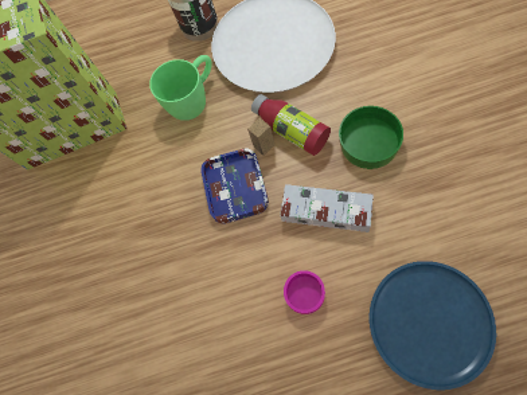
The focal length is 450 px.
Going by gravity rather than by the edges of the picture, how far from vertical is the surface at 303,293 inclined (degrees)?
90 deg
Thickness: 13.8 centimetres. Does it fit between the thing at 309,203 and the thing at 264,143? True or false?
false
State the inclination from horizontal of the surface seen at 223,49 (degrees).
17 deg
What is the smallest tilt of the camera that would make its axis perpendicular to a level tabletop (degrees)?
22 deg
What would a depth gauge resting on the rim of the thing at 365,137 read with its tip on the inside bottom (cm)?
2.8 centimetres
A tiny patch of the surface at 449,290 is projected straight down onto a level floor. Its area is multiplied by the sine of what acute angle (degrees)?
90 deg
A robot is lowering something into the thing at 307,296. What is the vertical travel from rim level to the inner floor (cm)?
1.8 centimetres
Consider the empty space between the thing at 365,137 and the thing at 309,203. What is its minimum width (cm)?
4.6 centimetres
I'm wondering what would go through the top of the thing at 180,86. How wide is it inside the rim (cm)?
7.1 centimetres
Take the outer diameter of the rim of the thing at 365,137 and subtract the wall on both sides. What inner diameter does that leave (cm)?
8.6 centimetres
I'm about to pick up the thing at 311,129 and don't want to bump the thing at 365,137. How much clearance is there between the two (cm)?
1.2 centimetres
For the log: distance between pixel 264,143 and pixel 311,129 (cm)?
7.1 centimetres
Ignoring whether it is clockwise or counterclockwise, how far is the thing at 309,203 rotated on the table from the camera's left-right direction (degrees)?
10 deg
